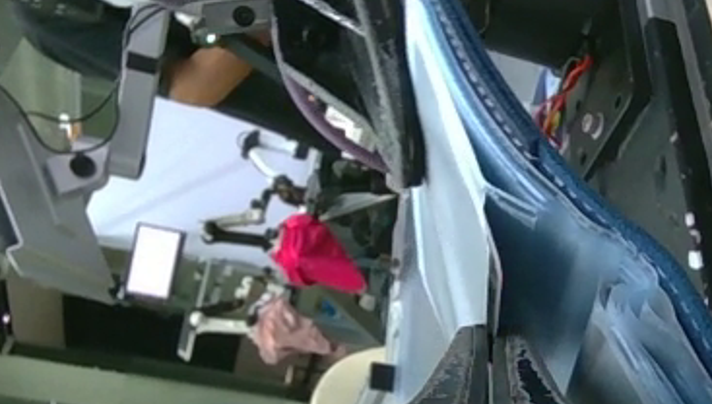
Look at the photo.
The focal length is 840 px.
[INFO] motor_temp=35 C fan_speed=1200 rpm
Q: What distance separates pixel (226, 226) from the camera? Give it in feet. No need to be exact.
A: That's 10 feet.
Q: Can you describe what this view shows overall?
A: The view is turned on its side and shows a workspace with robot arms and bits of cloth. Close to the camera, dark gripper jaws are at a pale, thin sheet-like item, next to something blue with a stitched-looking edge. Further back there are more arms, hanging fabric and a bright screen-like panel.
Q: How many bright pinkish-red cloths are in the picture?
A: There is one bright pinkish-red cloth.
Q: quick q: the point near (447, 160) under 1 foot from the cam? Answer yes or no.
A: yes
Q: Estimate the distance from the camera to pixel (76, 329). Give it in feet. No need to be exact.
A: Approximately 16 feet.
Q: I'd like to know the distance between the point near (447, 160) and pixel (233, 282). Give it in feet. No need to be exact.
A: Close to 11 feet.
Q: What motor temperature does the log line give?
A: 35 C
